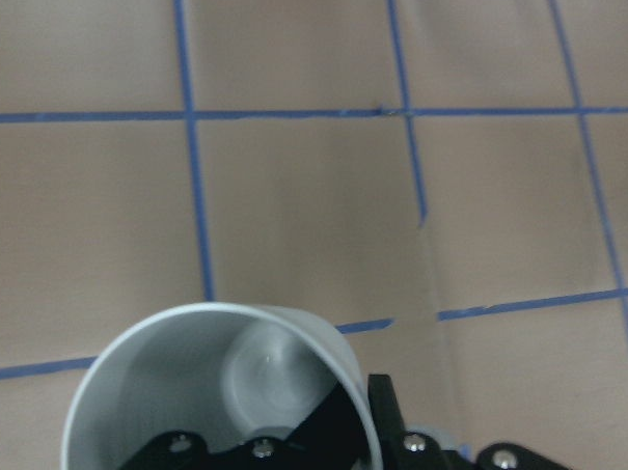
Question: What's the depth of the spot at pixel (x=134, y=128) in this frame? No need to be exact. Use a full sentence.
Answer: The spot at pixel (x=134, y=128) sits 485 millimetres from the camera.

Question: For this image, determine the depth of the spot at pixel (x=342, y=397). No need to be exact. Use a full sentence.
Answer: The spot at pixel (x=342, y=397) appears at a camera distance of 140 millimetres.

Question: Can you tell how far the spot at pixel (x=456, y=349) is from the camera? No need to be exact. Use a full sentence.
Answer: In camera coordinates, the spot at pixel (x=456, y=349) has a depth of 529 millimetres.

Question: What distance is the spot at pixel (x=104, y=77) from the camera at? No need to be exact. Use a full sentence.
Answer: The spot at pixel (x=104, y=77) is at a depth of 486 millimetres.

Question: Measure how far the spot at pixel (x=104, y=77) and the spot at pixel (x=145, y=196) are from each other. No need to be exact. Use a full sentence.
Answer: Taking depth into account, the spot at pixel (x=104, y=77) and the spot at pixel (x=145, y=196) are 129 millimetres apart.

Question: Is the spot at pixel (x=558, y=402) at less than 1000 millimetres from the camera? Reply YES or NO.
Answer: YES

